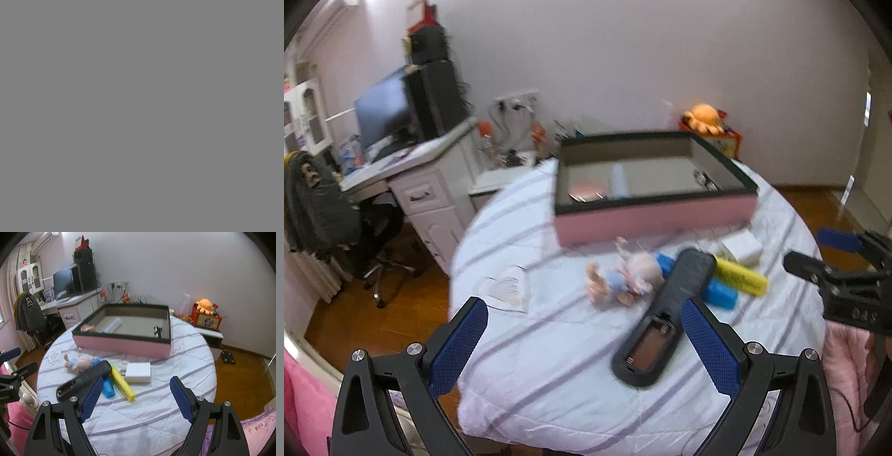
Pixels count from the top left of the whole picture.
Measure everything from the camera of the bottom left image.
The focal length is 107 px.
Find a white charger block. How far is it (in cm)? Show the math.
Pixel: (138, 372)
Edges: (125, 373), (150, 373)
Apparent size = 150 - 125 = 25 px
Actual size: about 4.9 cm
Distance from the camera = focal length * actual size / apparent size = 107 * 4.9 / 25 = 21.0 cm
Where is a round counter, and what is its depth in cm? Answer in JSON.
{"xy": [155, 413], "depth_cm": 15.9}
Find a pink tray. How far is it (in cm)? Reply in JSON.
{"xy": [120, 345], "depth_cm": 26.3}
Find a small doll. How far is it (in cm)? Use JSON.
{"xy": [77, 363], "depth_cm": 22.0}
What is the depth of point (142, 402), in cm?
17.8
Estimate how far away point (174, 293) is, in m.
1.033
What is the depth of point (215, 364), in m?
1.083
